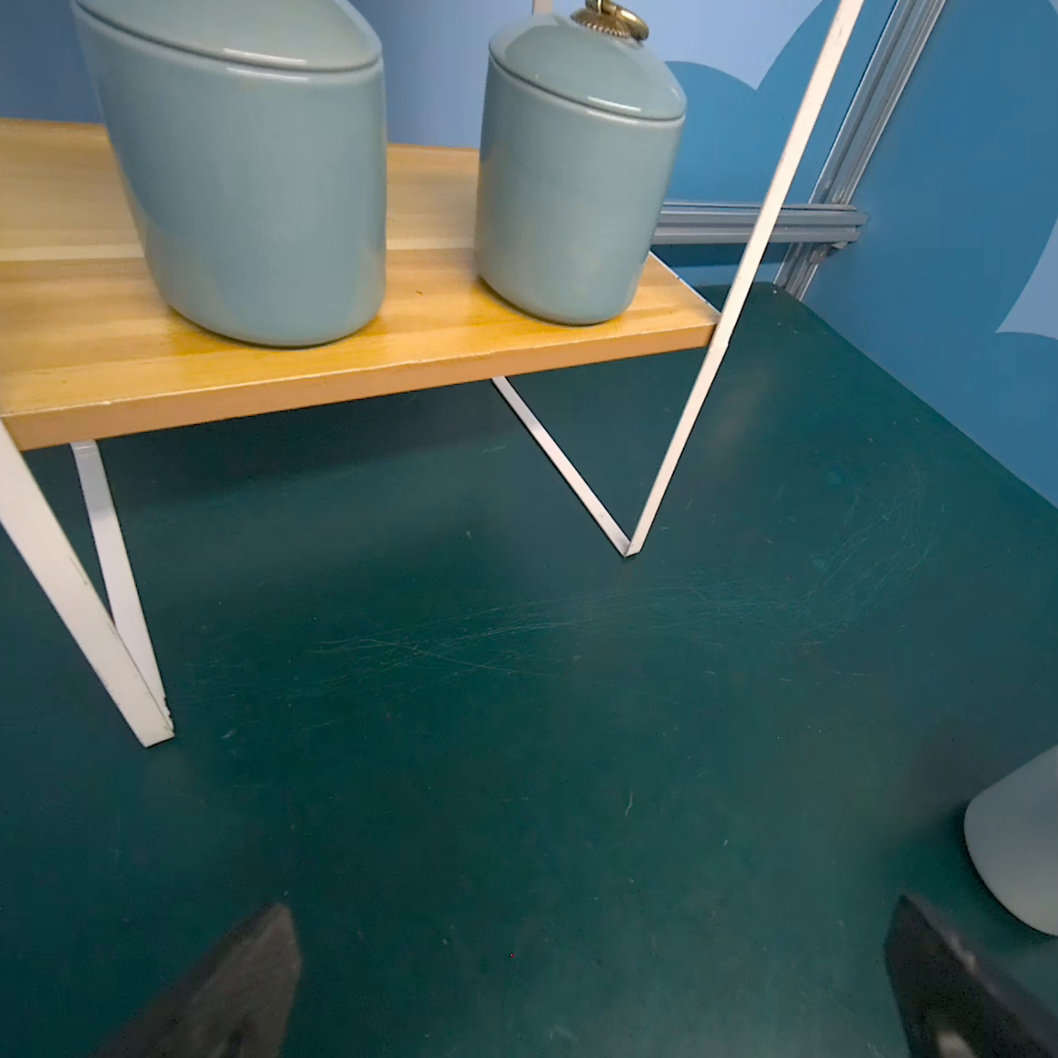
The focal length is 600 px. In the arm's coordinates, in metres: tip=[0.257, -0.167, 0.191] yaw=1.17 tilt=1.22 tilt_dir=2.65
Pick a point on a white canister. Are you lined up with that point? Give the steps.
White canister: pixel (1047, 822)
Spot straight below the gripper: (477, 1050)
Gap right in the image ~ 0.255 m
Gap up in the image ~ 0.081 m
Image right, in the arm's axes = (cos(yaw), sin(yaw)) = (cos(1.17), sin(1.17)) = (0.390, 0.921)
Image up, in the arm's axes = (-sin(yaw), cos(yaw)) = (-0.921, 0.390)
Move = gap right * image right + gap up * image up = 0.255 * (0.390, 0.921) + 0.081 * (-0.921, 0.390) = (0.025, 0.266) m
New position = tip + move = (0.257, -0.167) + (0.025, 0.266) = (0.282, 0.099) m
Length of the move = sqrt(0.025**2 + 0.266**2) = 0.267 m
Lined up (within 0.02 m)? 0.267 >= 0.02, so no
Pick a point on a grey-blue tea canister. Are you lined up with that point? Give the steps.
Grey-blue tea canister: pixel (241, 92)
Spot straight below the gripper: (477, 1050)
Gap right in the image ~ -0.099 m
Gap up in the image ~ 0.155 m
Image right, in the arm's axes = (cos(yaw), sin(yaw)) = (cos(1.17), sin(1.17)) = (0.390, 0.921)
Image up, in the arm's axes = (-sin(yaw), cos(yaw)) = (-0.921, 0.390)
Move = gap right * image right + gap up * image up = -0.099 * (0.390, 0.921) + 0.155 * (-0.921, 0.390) = (-0.181, -0.031) m
New position = tip + move = (0.257, -0.167) + (-0.181, -0.031) = (0.076, -0.198) m
Length of the move = sqrt((-0.181)**2 + (-0.031)**2) = 0.184 m
Lined up (within 0.02 m)? 0.184 >= 0.02, so no
